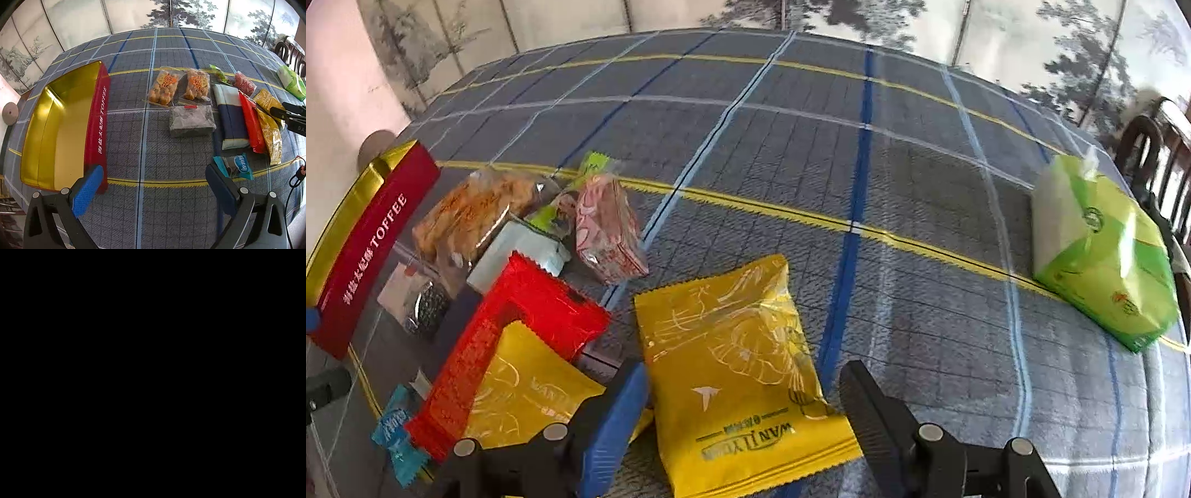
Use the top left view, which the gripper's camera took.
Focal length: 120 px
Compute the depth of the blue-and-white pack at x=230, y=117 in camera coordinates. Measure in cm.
around 15.5 cm
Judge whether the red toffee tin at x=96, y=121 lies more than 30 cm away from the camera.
no
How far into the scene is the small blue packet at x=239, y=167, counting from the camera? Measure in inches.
around 4.4 in
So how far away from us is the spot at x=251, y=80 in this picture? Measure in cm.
around 21.5 cm
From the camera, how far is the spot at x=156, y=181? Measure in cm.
around 13.9 cm
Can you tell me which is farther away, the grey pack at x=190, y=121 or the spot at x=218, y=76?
the spot at x=218, y=76
